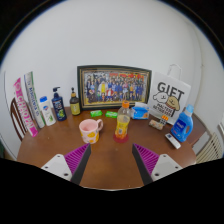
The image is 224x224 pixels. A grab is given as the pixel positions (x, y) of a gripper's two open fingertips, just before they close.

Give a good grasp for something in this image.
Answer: [[118, 108], [131, 109]]

